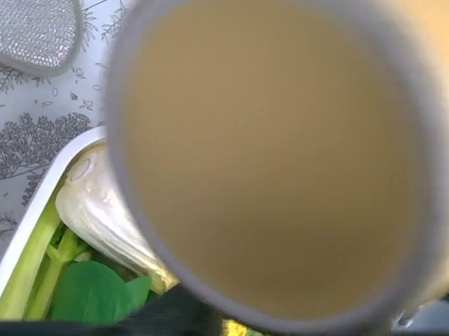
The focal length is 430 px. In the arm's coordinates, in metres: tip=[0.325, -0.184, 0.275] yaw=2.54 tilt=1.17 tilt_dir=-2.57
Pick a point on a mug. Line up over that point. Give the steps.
Mug: at (340, 83)
Going straight down, the gripper lands at: (43, 254)
Error right in the picture ≈ -0.059 m (measured parallel to the ground, though from here the point appears right of the landing spot)
Error up in the picture ≈ 0.019 m
Picture right, in the arm's axes = (cos(yaw), sin(yaw)) = (cos(2.54), sin(2.54)) = (-0.824, 0.566)
Picture up, in the arm's axes = (-sin(yaw), cos(yaw)) = (-0.566, -0.824)
Move = error right · picture right + error up · picture up = -0.059 · (-0.824, 0.566) + 0.019 · (-0.566, -0.824) = (0.038, -0.049) m
Target = tip + move = (0.325, -0.184) + (0.038, -0.049) = (0.363, -0.233) m
Distance to move = √(0.038² + (-0.049)²) = 0.062 m
Lined up to begin with (within 0.02 m)? 0.062 ≥ 0.02, so no
